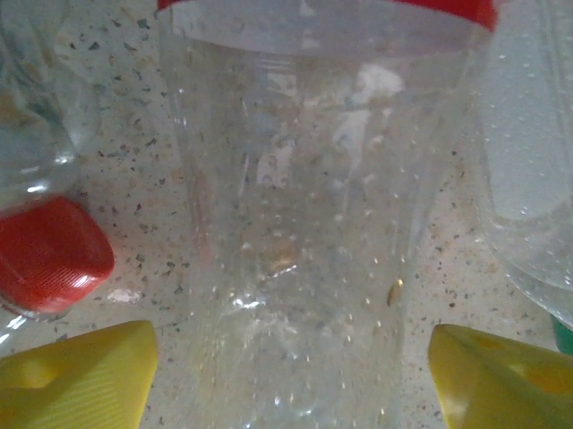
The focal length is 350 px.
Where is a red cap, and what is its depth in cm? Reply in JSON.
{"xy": [49, 255], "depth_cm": 8.3}
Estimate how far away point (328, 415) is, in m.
0.147
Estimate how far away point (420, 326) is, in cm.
13.9
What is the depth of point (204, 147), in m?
0.106
